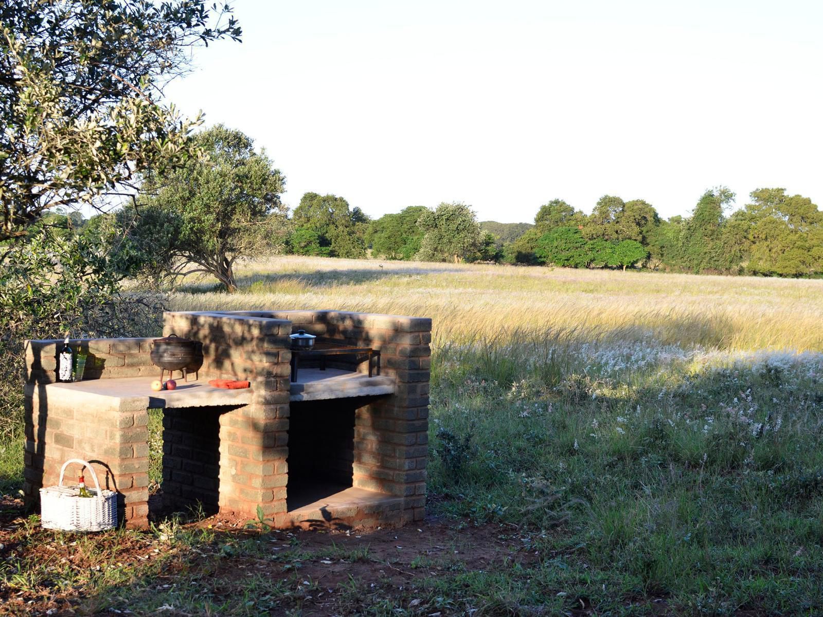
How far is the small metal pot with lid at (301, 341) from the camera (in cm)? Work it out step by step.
Endpoints: (289, 339), (315, 339)
Physical size ≈ 18.4 cm
Apparent size = 315 − 289 = 26 px
Focal length ≈ 800 px
Distance = focal length × physical size ÷ apparent size = 800 × 18.4 ÷ 26 = 566.2 cm
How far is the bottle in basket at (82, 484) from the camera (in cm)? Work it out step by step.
Endpoints: (81, 469), (82, 497)
Physical size ≈ 17.0 cm
Apparent size = √((82 − 81)² + (497 − 469)²) = 28 px
Distance = focal length × physical size ÷ apparent size = 800 × 17.0 ÷ 28 = 485.7 cm
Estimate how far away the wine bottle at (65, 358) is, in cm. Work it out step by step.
Endpoints: (66, 334), (65, 382)
Physical size ≈ 32.9 cm
Apparent size = √((66 − 65)² + (382 − 334)²) = 48 px
Distance = focal length × physical size ÷ apparent size = 800 × 32.9 ÷ 48 = 548.3 cm
